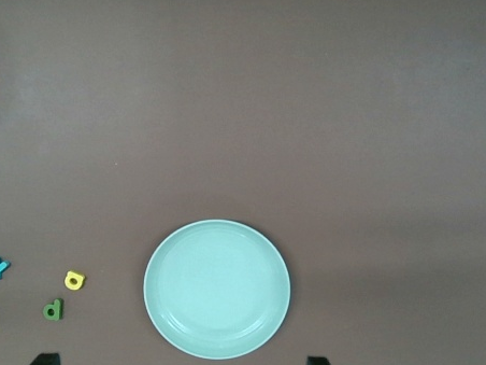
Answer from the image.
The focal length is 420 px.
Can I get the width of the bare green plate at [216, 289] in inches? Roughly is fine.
8 inches.
